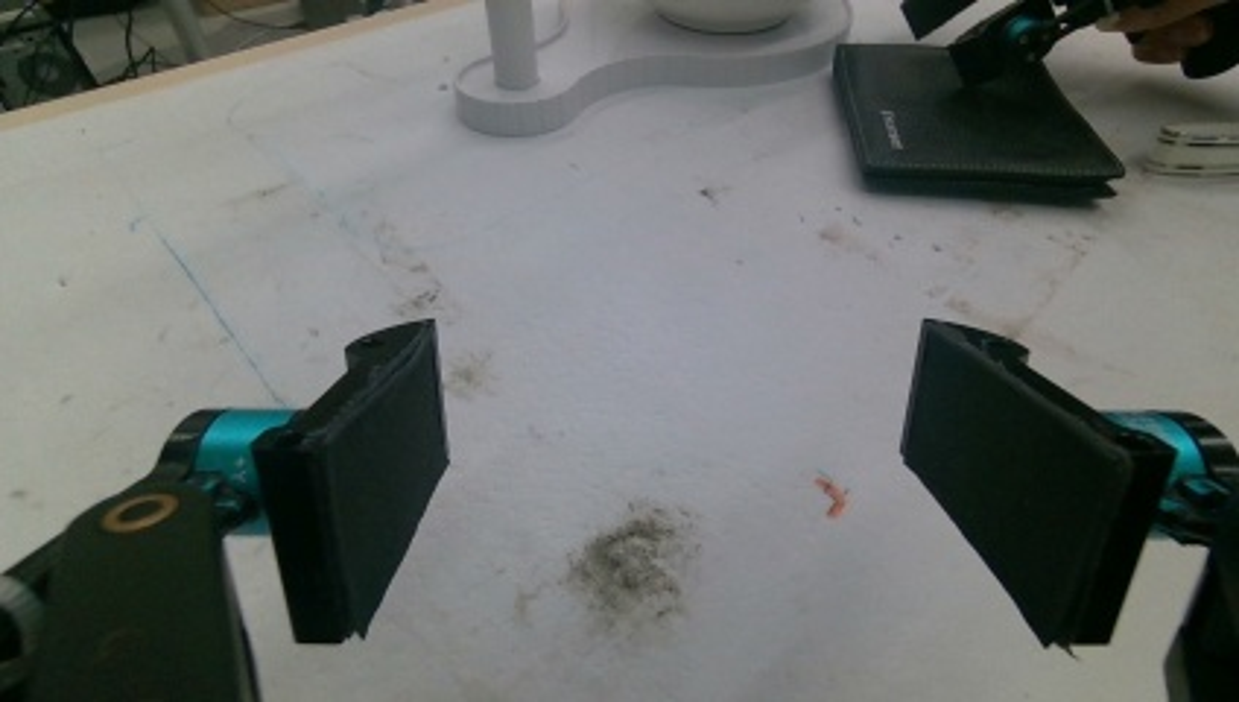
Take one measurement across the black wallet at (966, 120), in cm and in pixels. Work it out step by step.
True size: about 10.1 cm
Endpoints: (846, 115), (1088, 127)
Size in the image = sqrt((1088 - 846)^2 + (127 - 115)^2) = 242 px
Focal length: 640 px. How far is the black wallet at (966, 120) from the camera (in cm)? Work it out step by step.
Depth = focal length * true size / size in the image = 640 * 10.1 / 242 = 26.7 cm
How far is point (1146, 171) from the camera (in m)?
0.275
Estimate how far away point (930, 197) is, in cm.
25.9
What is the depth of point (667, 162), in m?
0.275
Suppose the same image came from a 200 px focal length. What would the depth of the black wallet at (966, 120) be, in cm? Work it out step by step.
Depth = focal length * true size / size in the image = 200 * 10.1 / 242 = 8.3 cm
